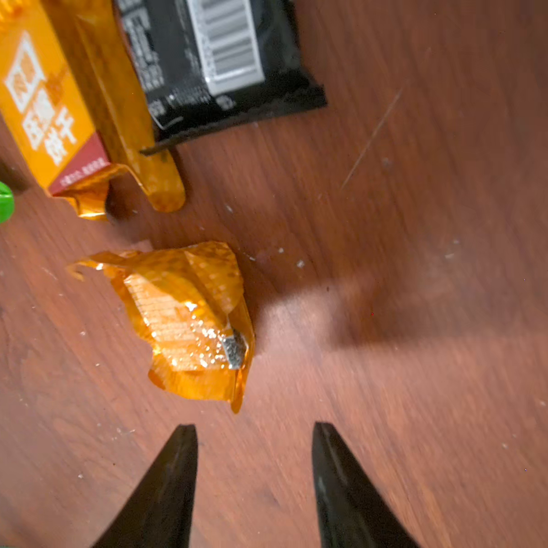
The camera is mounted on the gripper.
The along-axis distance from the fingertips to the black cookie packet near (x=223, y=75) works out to 0.018m.
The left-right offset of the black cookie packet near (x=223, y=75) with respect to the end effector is 0.009m left.
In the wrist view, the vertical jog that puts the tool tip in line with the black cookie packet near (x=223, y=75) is 0.094m up.
